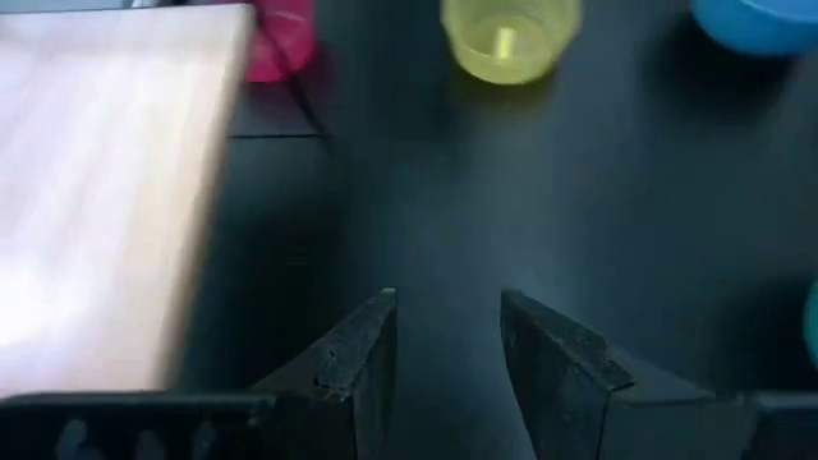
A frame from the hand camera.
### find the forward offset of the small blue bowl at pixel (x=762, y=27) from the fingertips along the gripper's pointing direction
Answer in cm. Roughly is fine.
Roughly 28 cm ahead of the tips.

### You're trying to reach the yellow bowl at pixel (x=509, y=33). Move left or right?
For the yellow bowl at pixel (x=509, y=33), it's right.

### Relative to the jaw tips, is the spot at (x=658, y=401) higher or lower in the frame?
The spot at (x=658, y=401) is lower in the frame.

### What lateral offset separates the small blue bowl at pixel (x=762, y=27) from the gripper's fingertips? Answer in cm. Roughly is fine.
28 cm to the right.

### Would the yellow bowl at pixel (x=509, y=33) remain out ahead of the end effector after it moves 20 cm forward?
Yes

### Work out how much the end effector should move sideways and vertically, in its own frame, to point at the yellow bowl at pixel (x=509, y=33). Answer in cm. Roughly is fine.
You'd move 9 cm to the right and 10 cm up.

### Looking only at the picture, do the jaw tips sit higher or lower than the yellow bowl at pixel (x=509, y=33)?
In the picture, the jaw tips appear lower than the yellow bowl at pixel (x=509, y=33).

